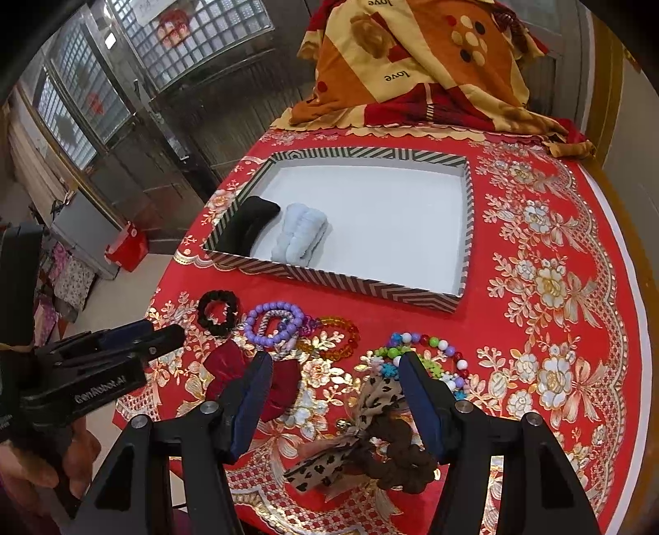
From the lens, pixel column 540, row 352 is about 18 centimetres away.
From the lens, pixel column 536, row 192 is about 27 centimetres away.
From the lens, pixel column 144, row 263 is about 188 centimetres away.
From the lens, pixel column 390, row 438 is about 18 centimetres away.
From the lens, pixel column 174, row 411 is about 25 centimetres away.
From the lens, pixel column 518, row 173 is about 30 centimetres away.
